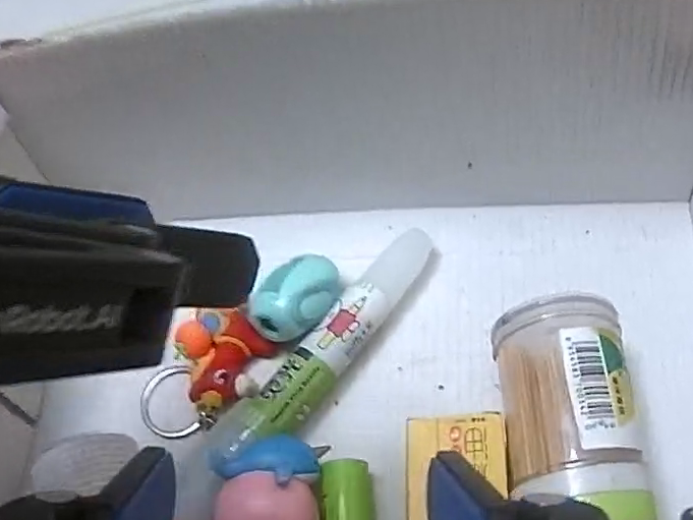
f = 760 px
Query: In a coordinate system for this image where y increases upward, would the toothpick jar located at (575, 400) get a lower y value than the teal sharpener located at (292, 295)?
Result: yes
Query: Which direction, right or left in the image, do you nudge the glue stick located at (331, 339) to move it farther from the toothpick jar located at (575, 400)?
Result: left
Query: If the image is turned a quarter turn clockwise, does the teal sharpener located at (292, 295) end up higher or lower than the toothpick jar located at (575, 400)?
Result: higher
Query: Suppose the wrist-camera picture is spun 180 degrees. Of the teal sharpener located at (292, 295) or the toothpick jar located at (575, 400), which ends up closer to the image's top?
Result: the toothpick jar
